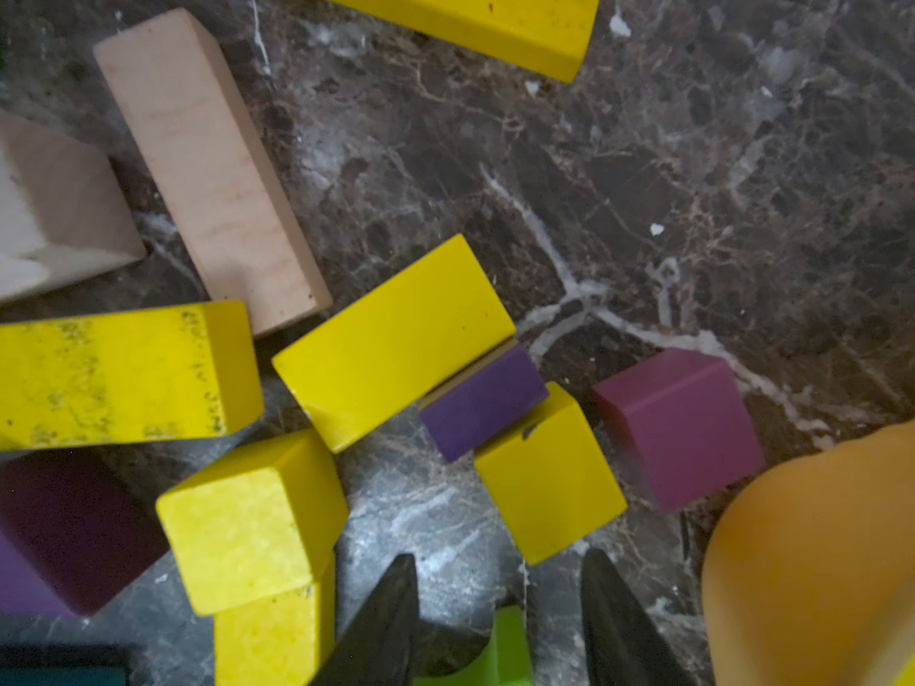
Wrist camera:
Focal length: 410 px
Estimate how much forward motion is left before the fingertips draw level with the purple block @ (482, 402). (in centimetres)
Close to 2.1 cm.
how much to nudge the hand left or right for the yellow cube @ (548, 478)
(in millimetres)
Something like 12 mm to the right.
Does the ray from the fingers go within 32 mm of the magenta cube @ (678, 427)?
no
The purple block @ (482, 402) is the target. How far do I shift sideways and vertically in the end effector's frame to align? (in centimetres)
The gripper should go 0.5 cm to the left and 3.0 cm up.
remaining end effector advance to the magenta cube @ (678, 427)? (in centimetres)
Close to 2.2 cm.
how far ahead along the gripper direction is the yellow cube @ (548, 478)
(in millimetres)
15 mm in the pointing direction.
